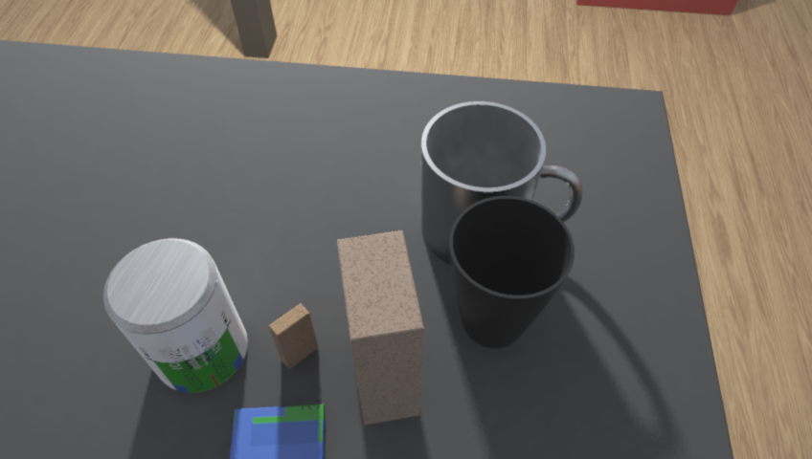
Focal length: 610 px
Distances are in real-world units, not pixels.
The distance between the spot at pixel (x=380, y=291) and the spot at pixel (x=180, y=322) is 135 mm.
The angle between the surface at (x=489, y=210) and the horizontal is 84°.
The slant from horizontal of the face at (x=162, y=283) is 0°.
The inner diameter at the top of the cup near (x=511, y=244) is 82 mm.
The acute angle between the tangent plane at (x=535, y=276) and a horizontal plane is 81°.
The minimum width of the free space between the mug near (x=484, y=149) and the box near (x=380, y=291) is 77 mm.
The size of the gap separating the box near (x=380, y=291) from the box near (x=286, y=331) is 28 mm.
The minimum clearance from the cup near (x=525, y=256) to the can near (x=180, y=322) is 160 mm.
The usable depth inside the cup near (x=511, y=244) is 108 mm.
